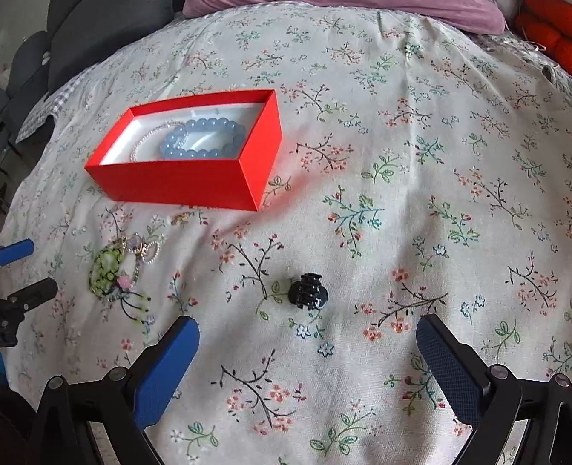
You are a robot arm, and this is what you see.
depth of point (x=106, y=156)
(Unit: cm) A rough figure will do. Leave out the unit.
22
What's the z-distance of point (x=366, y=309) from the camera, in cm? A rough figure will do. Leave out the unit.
16
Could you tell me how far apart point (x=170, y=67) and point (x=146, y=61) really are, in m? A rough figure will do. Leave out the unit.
0.09
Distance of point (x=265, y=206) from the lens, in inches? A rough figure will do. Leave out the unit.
8
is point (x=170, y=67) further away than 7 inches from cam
yes
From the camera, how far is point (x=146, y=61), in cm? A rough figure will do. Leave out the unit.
38
